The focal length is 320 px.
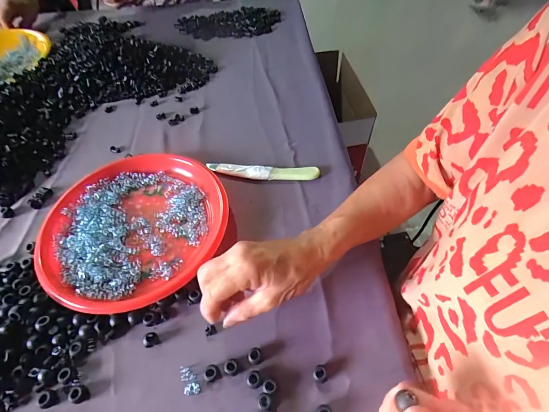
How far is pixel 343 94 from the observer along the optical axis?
1.222 meters

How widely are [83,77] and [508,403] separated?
729mm

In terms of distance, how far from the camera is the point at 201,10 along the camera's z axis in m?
0.754

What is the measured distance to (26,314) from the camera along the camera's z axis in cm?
32.8

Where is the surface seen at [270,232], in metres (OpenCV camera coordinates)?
(-0.006, 0.036, 0.421)

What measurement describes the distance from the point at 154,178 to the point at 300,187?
0.692 feet

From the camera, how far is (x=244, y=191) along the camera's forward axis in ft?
1.470

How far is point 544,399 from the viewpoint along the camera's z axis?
0.196m

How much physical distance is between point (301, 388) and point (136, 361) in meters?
0.168

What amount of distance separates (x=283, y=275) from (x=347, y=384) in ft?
0.425

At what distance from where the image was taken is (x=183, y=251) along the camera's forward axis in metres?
0.387

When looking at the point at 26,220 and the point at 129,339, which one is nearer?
the point at 129,339

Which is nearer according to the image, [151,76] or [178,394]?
[178,394]

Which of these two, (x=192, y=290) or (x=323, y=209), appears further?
(x=323, y=209)

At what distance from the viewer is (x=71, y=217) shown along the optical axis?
0.412 m

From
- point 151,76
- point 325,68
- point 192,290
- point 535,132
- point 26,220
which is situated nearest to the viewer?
point 535,132

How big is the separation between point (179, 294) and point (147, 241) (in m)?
0.087

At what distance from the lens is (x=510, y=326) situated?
0.215 m

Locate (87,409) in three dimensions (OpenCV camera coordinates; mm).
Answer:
(-176, 191, 297)

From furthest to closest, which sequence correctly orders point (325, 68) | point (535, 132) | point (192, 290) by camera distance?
point (325, 68)
point (192, 290)
point (535, 132)

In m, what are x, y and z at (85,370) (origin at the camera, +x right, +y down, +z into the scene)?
(-0.190, 0.165, 0.316)

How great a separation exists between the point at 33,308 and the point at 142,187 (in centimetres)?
19.1

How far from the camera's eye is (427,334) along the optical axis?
32.2 cm
